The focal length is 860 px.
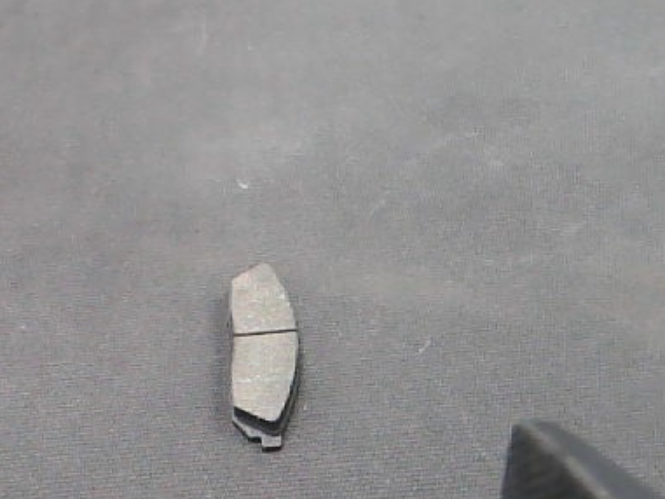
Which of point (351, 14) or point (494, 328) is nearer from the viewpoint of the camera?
point (494, 328)

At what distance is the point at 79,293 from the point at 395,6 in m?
0.355

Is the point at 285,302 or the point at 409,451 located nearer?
the point at 409,451

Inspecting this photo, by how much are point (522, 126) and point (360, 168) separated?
11.1 cm

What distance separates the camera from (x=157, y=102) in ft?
1.964

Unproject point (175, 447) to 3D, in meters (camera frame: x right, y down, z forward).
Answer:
(-0.074, 0.094, 0.401)

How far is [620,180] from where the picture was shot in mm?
535

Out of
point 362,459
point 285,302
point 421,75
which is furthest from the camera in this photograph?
point 421,75

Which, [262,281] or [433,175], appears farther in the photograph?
[433,175]

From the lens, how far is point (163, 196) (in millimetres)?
528

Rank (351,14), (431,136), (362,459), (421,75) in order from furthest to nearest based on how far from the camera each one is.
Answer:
(351,14)
(421,75)
(431,136)
(362,459)

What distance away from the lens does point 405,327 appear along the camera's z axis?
455mm

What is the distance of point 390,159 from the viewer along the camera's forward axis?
55.1 cm

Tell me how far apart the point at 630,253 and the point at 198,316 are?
0.238 metres

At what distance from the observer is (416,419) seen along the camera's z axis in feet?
1.360

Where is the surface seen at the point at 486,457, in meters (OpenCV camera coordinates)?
(0.069, 0.095, 0.401)

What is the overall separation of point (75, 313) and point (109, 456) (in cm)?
9.5

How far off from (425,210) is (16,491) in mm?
275

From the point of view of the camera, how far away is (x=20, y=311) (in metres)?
0.458

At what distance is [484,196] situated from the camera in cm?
52.6

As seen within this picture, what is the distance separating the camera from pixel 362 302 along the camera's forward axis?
46.7cm

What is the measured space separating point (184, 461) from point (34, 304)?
13.5 centimetres

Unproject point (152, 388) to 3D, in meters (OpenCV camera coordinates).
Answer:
(-0.090, 0.070, 0.425)
